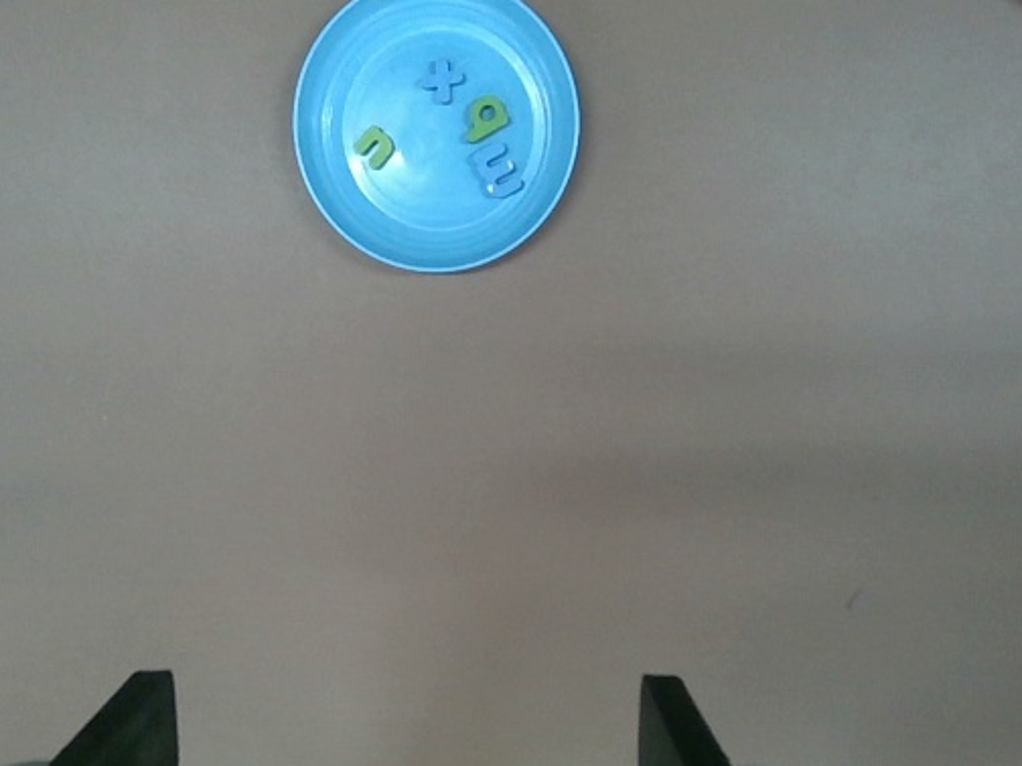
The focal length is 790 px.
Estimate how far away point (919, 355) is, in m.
0.599
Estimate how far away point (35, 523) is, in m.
0.638
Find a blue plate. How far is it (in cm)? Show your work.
Pixel: (434, 110)
Edges: (295, 122), (578, 122)
Span in the image = 578 - 295 = 283 px
Physical span ≈ 19.8 cm
Depth = focal length × physical span / span in the image = 790 × 19.8 / 283 = 55.3 cm
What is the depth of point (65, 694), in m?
0.670
